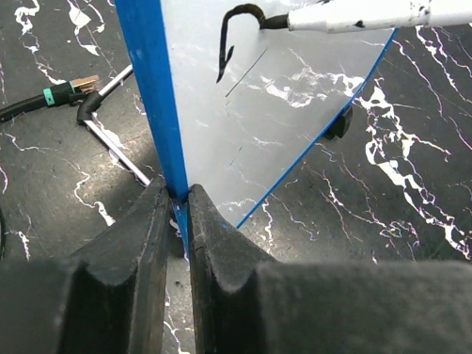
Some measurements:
- viewer distance to the metal rod seen at (113, 147): 31.4 centimeters.
- the metal rod seen at (113, 147) lateral offset: Left by 5.2 centimeters.
